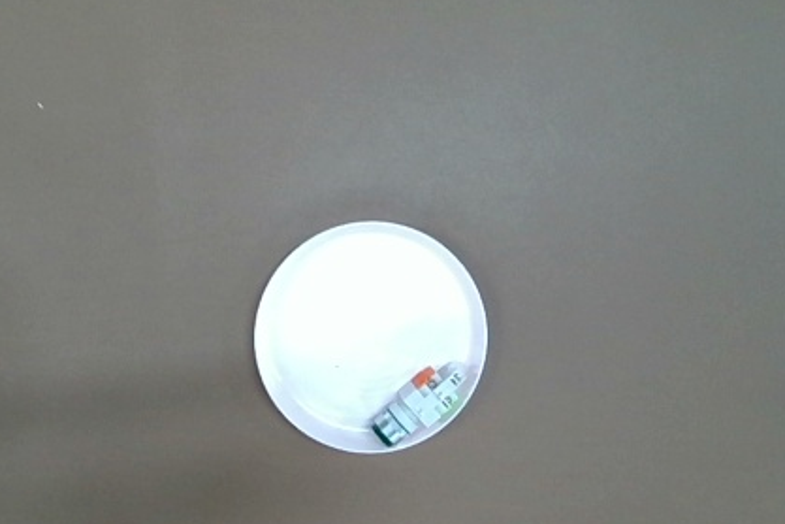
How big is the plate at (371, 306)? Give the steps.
True size ≈ 18.5 cm
Edge pixels: (255, 338), (486, 338)
Size in pixels = 486 - 255 = 231 px
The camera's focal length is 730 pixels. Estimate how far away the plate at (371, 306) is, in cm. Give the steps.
Depth = focal length × true size / size in pixels = 730 × 18.5 / 231 = 58.5 cm
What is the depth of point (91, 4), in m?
0.564
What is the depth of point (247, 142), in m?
0.577
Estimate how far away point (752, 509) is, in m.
0.614
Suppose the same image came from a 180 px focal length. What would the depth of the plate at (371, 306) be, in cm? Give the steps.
Depth = focal length × true size / size in pixels = 180 × 18.5 / 231 = 14.4 cm
